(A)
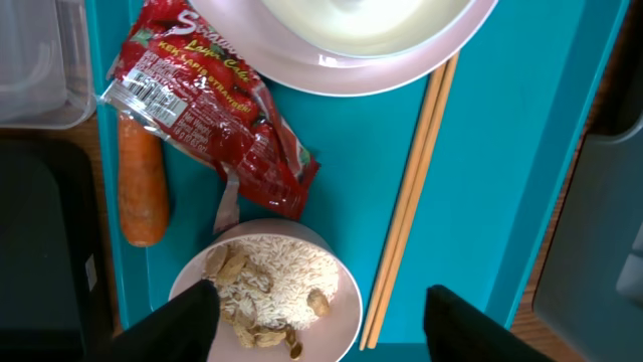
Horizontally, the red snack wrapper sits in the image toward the left.
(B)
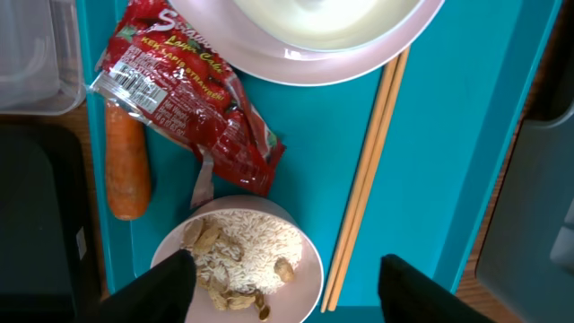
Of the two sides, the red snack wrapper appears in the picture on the left.
